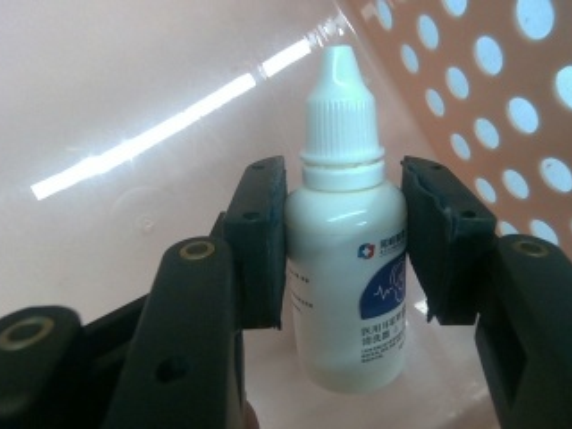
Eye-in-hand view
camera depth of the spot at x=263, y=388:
13.3 centimetres
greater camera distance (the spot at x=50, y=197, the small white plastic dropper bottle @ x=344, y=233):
The spot at x=50, y=197
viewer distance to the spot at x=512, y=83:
7.8 centimetres
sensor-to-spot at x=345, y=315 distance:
9.1 centimetres
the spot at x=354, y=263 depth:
8.8 centimetres
